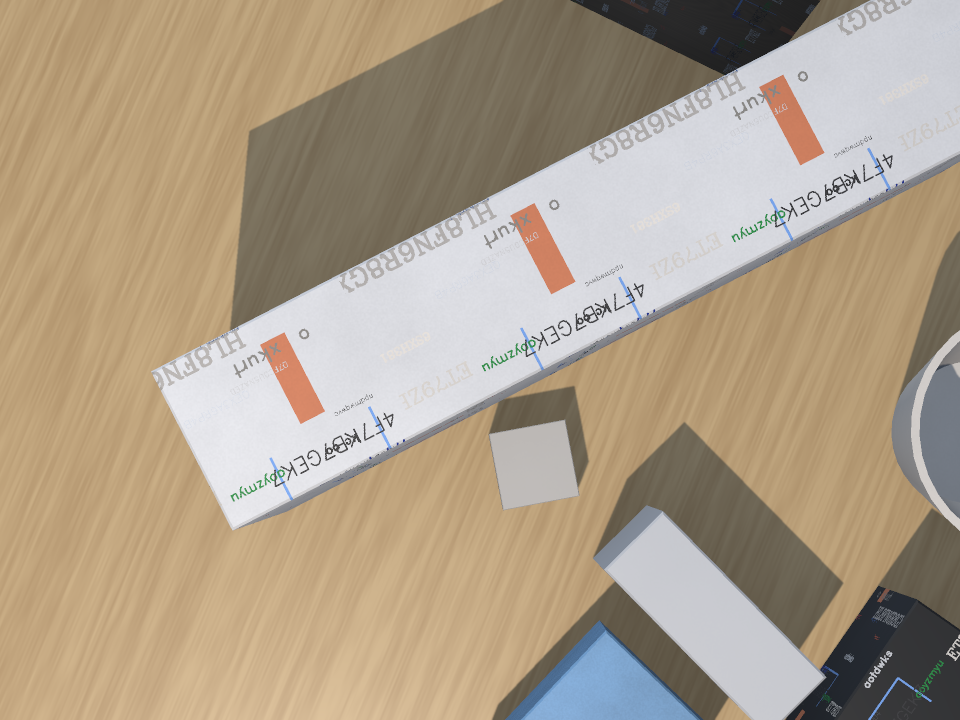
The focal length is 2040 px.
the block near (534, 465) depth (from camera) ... 78 centimetres
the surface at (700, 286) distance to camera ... 63 centimetres
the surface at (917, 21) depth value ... 63 centimetres
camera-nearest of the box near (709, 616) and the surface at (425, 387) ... the surface at (425, 387)
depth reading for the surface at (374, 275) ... 63 centimetres
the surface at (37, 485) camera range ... 81 centimetres
